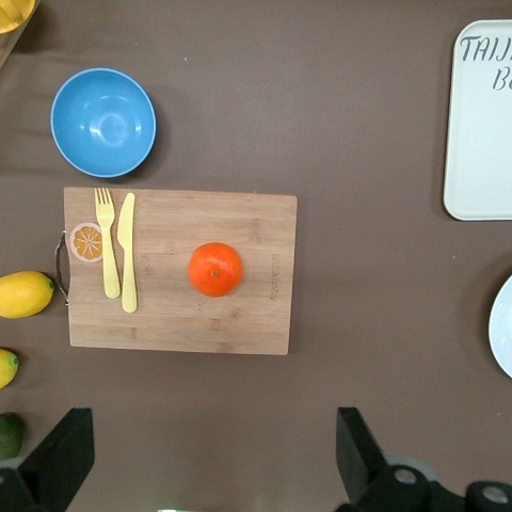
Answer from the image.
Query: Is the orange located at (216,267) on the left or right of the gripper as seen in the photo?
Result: Left.
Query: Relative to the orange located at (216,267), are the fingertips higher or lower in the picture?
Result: Lower.
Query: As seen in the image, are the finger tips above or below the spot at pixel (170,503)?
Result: Above.
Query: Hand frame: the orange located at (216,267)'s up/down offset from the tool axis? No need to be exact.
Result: 2cm up.
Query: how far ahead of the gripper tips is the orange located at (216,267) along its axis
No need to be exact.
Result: Around 38cm.
